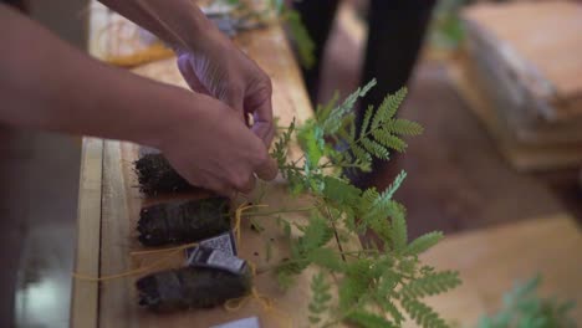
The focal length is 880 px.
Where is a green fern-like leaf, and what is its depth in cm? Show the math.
Pixel: (432, 285)
Edge pixels: (402, 292), (458, 277)
Span in pixels = sqrt((458 - 402)**2 + (292 - 277)**2) = 58 px
Actual span ~ 6.0 cm
Distance = focal length * actual span / span in pixels = 880 * 6.0 / 58 = 91.0 cm
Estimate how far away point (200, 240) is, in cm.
101.2
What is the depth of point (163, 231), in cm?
99.8
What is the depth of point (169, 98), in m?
0.875
